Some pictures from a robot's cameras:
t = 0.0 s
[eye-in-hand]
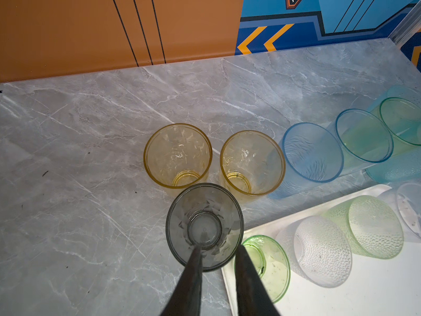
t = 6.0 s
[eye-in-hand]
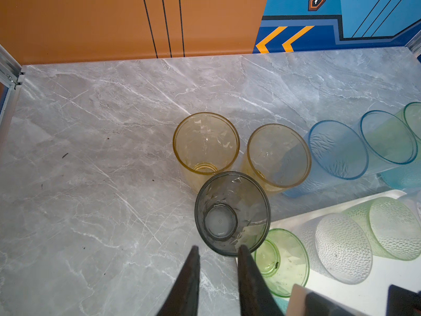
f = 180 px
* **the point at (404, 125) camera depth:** 9.7 inches
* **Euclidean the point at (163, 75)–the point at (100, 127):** 7.2 inches
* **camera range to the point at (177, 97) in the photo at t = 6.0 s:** 16.5 inches
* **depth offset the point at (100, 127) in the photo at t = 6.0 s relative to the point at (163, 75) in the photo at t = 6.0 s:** -2.5 inches
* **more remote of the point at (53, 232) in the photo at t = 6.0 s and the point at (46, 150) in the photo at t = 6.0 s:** the point at (46, 150) in the photo at t = 6.0 s
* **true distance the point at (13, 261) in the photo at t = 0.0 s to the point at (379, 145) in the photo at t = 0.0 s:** 23.0 inches
